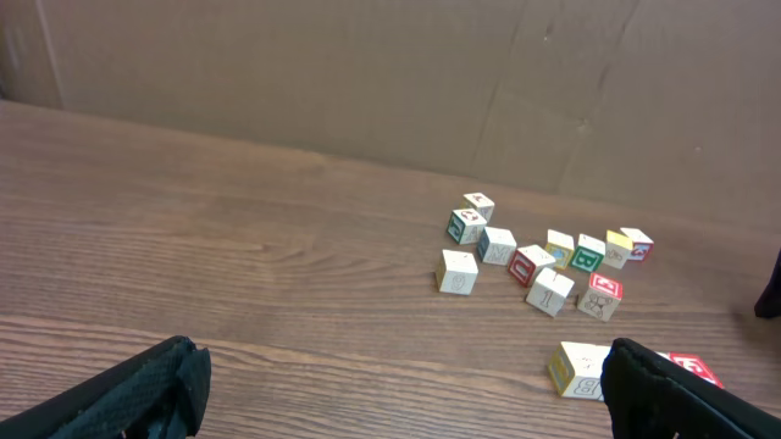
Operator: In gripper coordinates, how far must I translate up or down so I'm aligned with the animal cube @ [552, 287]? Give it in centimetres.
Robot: Down by 14.5 centimetres.
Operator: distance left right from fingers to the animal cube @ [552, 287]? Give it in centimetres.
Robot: Right by 14.9 centimetres.
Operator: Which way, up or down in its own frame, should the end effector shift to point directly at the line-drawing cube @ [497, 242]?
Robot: Down.
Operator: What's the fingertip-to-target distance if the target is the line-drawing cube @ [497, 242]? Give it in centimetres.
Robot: 34.1 centimetres.
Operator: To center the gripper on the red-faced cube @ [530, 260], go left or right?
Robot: Right.
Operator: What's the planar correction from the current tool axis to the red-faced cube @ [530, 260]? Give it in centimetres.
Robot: Right by 13.9 centimetres, then down by 13.9 centimetres.
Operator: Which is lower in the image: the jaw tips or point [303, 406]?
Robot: Point [303, 406].
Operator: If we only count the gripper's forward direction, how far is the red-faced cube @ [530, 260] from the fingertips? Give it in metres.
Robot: 0.270 metres.
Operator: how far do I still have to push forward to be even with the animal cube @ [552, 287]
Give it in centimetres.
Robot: 23.2 centimetres.
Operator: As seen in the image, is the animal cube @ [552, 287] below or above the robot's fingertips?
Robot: Above.
